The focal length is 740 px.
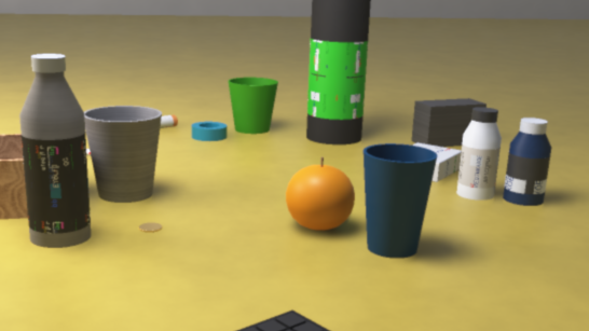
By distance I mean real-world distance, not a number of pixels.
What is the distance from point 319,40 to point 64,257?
0.56 metres

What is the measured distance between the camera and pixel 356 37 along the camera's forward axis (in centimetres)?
110.4

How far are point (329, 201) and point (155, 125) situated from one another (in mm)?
226

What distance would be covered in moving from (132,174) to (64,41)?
1.57m

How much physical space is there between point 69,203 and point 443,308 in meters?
0.36

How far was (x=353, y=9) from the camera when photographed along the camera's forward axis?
3.574 feet

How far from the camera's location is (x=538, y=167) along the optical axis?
87.4 cm

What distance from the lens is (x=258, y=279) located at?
656mm

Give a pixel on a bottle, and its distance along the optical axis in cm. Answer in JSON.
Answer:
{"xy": [528, 164], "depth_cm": 87.4}

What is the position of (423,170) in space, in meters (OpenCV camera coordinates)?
(0.119, 0.005, 0.687)

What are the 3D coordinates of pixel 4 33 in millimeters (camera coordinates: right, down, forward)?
(-938, -425, 2406)

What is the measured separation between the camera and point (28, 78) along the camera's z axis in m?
1.62

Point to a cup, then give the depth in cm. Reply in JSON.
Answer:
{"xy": [123, 150], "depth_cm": 81.9}

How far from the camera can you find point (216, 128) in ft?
3.72

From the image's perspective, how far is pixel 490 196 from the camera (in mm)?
906

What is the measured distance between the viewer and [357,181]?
37.73 inches

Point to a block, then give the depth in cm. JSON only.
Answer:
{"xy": [442, 121], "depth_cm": 113.9}
